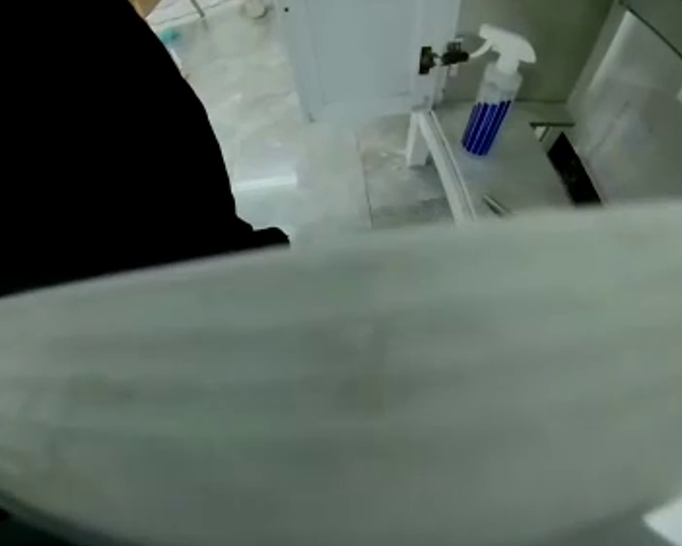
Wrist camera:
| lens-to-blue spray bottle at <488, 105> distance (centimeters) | 44.6 |
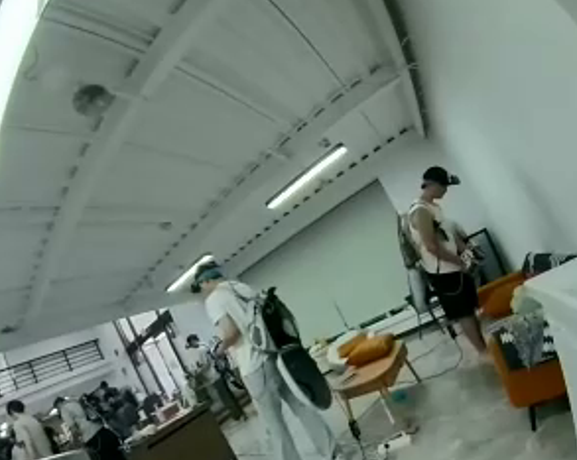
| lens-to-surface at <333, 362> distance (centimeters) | 432.2 |
